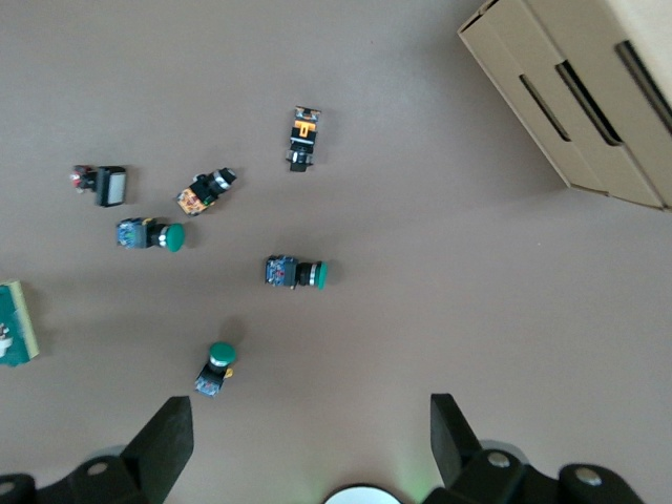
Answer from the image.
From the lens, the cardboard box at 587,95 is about 33.6 cm away.
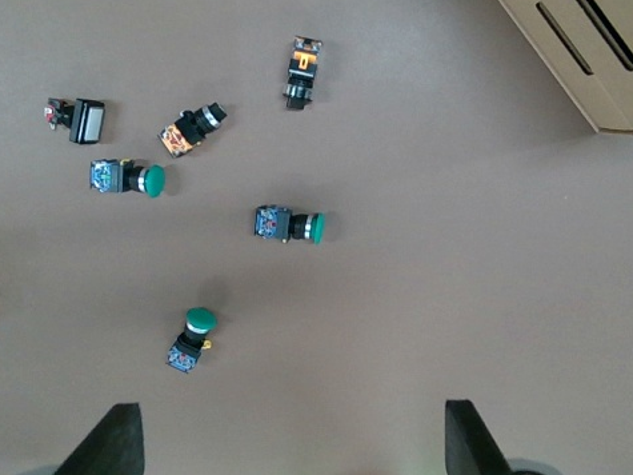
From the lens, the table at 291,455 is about 70.7 cm away.
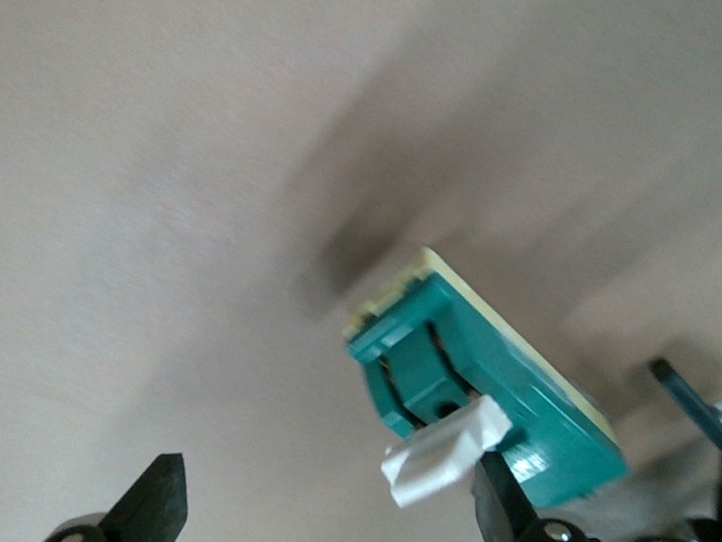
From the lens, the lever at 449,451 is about 14.1 cm away.
